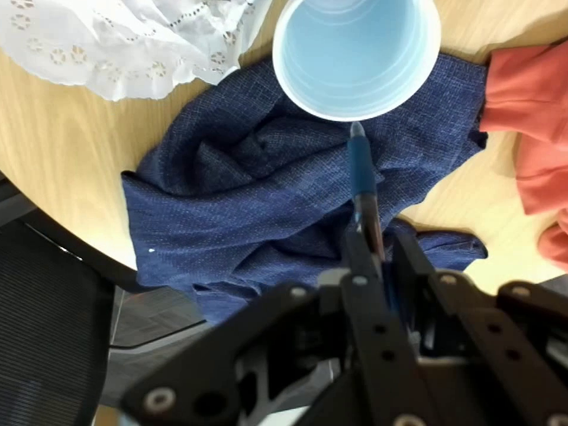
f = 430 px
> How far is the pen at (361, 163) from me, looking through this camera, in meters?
0.19 meters
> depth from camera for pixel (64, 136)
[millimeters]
450 millimeters
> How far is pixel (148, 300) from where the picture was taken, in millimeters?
2204 millimeters
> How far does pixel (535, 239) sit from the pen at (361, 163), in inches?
22 inches
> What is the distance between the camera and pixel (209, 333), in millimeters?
104 millimeters
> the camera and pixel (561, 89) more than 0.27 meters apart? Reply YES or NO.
YES
